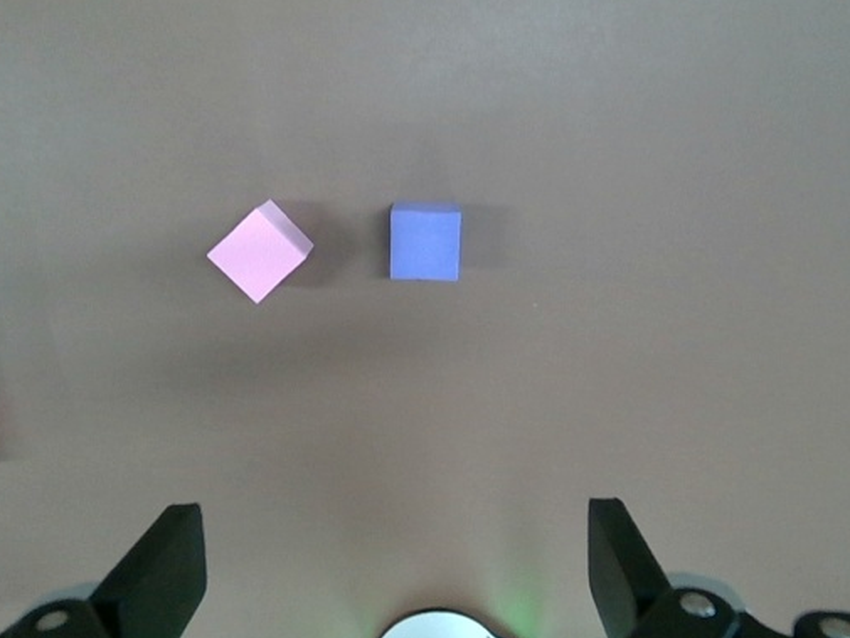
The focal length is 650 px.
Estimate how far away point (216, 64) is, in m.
0.576
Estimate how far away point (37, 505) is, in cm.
67.8
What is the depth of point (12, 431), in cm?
65.6
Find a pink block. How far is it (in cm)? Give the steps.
Location: (265, 248)
Edge pixels: (233, 278), (291, 222)
Apparent size = √((291 − 233)² + (278 − 222)²) = 81 px
Actual size ≈ 7.1 cm
Distance from the camera = focal length × actual size ÷ apparent size = 650 × 7.1 ÷ 81 = 57.0 cm
